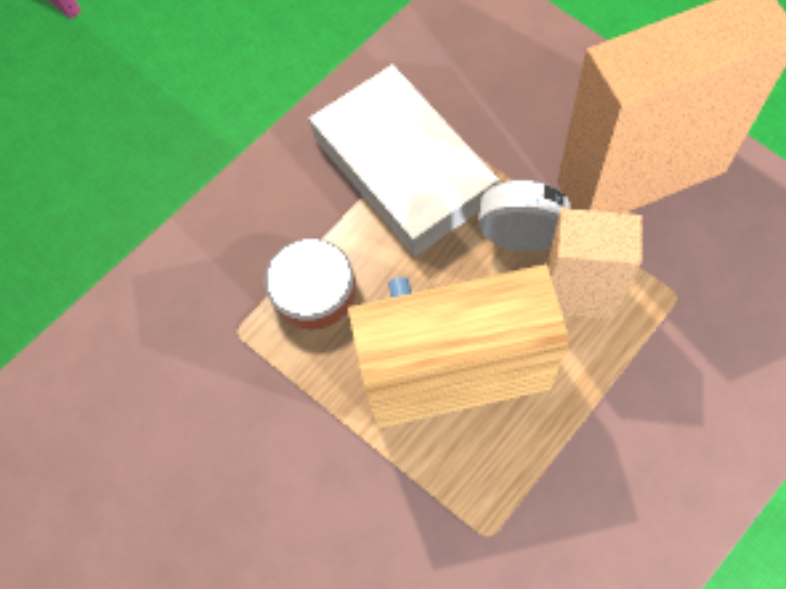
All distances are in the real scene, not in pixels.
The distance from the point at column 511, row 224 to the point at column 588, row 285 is 3.9 inches.
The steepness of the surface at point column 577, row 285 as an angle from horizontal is 90 deg.
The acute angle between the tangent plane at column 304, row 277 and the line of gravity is 90 deg.
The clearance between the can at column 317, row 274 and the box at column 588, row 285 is 7.2 inches.
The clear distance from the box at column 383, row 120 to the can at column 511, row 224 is 0.4 inches.
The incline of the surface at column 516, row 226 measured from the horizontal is 90 deg.
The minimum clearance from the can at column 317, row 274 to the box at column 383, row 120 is 2.3 inches.
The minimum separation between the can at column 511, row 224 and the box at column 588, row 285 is 0.7 inches.
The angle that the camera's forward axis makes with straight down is 24 deg.
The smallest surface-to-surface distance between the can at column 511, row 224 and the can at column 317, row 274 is 5.0 inches.
